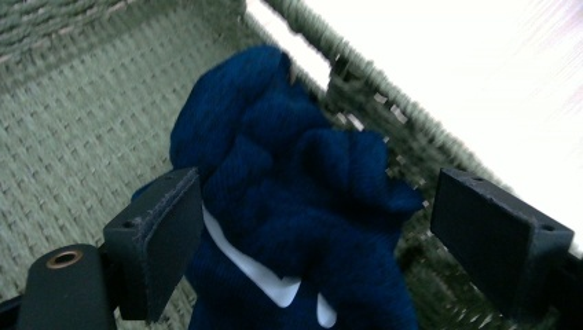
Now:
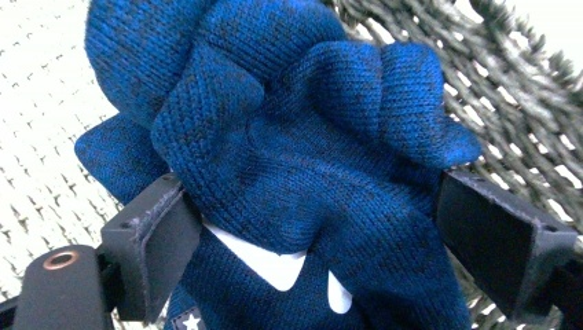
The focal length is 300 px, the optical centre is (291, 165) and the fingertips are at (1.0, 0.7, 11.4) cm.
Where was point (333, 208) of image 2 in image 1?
[319, 240]
